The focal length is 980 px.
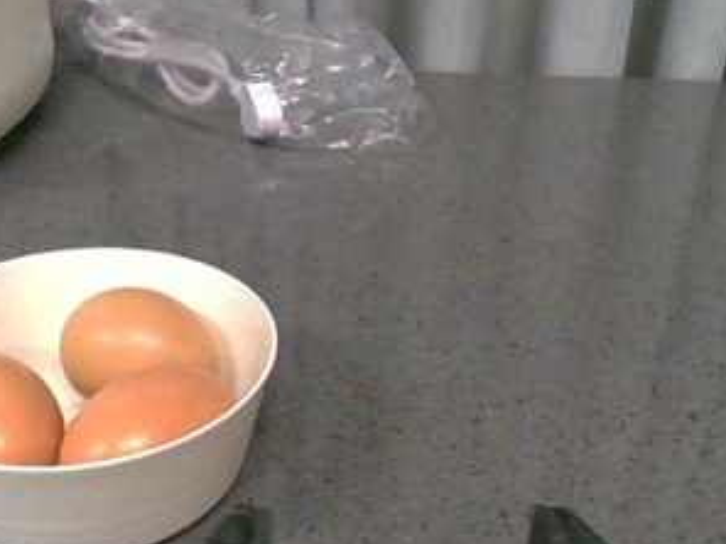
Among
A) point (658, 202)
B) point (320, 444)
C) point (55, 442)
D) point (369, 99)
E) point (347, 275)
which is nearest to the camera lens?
point (55, 442)

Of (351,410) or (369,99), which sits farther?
(369,99)

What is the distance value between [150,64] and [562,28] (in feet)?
0.963

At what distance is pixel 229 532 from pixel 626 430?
268mm

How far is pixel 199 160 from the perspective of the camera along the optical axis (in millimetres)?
541

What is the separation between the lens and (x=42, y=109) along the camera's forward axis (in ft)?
1.992

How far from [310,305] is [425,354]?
2.25 inches

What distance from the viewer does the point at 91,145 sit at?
557 mm

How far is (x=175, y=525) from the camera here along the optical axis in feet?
0.897

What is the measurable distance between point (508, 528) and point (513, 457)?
36mm

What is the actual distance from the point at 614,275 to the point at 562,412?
0.115 metres

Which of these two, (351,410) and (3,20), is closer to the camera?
(351,410)

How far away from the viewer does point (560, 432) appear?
337 millimetres

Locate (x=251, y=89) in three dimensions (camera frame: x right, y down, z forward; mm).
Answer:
(-64, -104, 560)

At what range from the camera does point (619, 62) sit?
719 mm

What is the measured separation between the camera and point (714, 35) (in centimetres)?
70.9

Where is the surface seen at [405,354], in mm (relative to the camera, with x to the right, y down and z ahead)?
(16, 32, 377)

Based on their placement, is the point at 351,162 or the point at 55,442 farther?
the point at 351,162

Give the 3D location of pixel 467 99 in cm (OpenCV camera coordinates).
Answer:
(6.8, -11.4, 65.5)

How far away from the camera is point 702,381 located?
1.213ft

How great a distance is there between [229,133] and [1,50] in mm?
143

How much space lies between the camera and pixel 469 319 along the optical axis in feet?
1.319

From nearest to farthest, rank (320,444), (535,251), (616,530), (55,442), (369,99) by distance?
(55,442), (616,530), (320,444), (535,251), (369,99)
